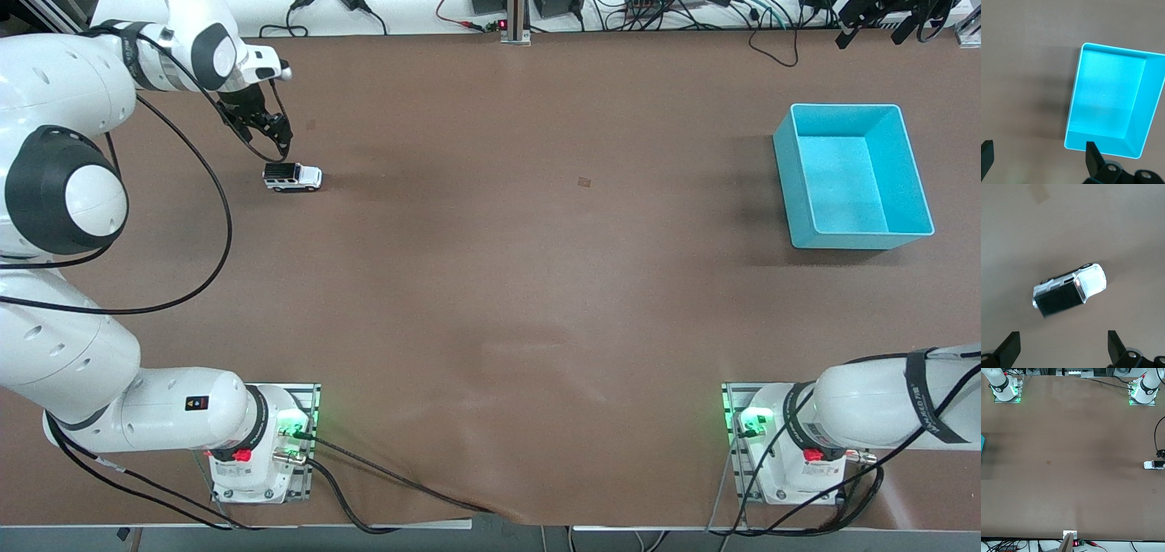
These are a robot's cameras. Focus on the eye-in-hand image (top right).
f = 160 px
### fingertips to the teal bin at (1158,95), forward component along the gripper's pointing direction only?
approximately 10.6 inches

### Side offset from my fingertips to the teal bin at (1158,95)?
12.2 inches to the right

